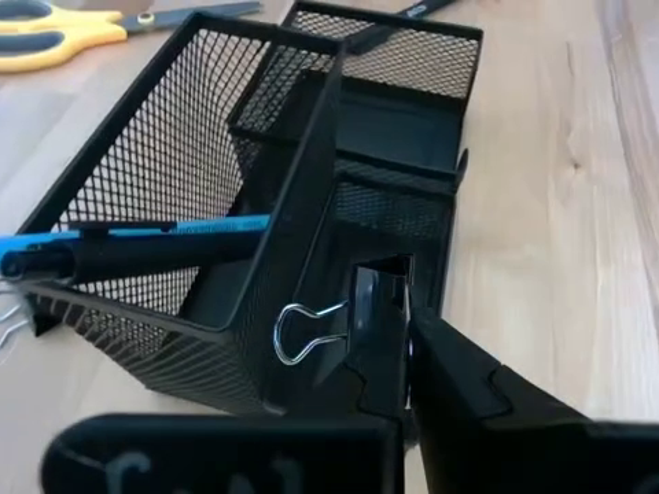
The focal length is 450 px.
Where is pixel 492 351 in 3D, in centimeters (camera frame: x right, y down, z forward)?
(7.3, 4.7, 19.5)

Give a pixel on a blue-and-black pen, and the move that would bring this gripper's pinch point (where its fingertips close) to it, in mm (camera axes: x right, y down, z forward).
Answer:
(114, 253), offset (-80, -18, 27)

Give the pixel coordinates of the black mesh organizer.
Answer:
(387, 131)

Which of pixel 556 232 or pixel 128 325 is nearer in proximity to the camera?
pixel 128 325

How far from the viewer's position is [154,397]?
0.184 m

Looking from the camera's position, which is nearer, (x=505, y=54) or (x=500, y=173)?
(x=500, y=173)

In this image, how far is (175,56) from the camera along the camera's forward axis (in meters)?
0.187

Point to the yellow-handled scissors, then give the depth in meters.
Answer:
(39, 33), 0.302 meters

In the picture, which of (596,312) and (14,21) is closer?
(596,312)

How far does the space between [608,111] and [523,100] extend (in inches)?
2.26

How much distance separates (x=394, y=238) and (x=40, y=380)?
0.550 ft

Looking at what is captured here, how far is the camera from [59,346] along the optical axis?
0.195 meters

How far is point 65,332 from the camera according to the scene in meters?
0.198

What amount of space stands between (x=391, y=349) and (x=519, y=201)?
19.3 cm

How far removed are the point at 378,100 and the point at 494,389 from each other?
9.73 inches

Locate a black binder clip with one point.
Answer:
[372,297]

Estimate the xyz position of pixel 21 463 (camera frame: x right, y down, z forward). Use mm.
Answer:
(-115, 81, 170)

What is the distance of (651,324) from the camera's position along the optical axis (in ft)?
0.670

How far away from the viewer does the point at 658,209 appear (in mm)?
242

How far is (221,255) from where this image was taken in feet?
0.538

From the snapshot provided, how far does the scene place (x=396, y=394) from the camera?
0.064 meters
